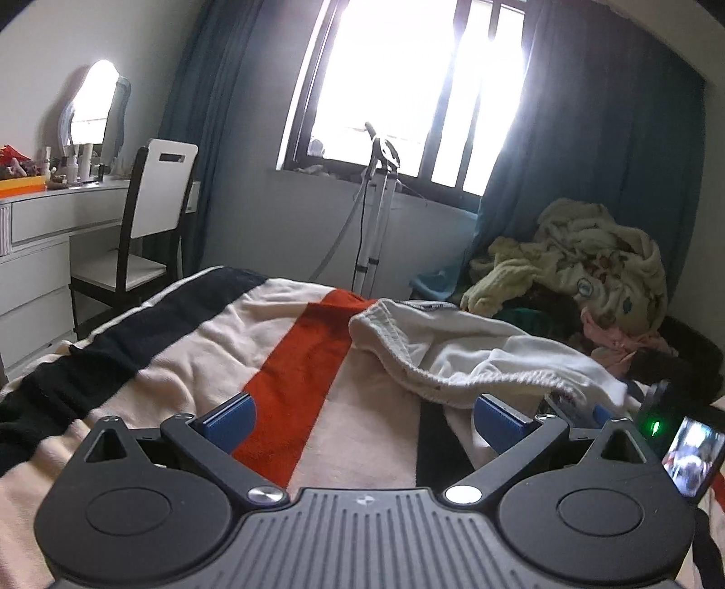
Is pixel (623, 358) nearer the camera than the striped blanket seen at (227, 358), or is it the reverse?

striped blanket seen at (227, 358)

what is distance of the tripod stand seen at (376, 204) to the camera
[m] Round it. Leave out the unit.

1.5

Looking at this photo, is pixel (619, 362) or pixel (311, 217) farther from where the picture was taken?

pixel (311, 217)

